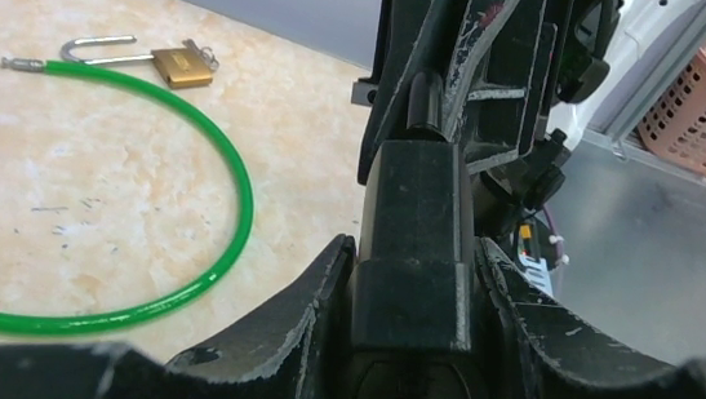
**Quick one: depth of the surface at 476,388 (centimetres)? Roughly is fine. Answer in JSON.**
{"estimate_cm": 9}

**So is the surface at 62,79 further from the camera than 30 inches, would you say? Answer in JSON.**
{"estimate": false}

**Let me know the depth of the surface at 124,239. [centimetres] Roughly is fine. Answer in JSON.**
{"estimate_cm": 47}

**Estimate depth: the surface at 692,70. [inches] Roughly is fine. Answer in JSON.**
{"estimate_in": 30}

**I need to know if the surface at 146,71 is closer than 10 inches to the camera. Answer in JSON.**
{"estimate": false}

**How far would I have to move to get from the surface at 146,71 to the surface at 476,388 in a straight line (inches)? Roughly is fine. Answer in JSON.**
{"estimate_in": 23}

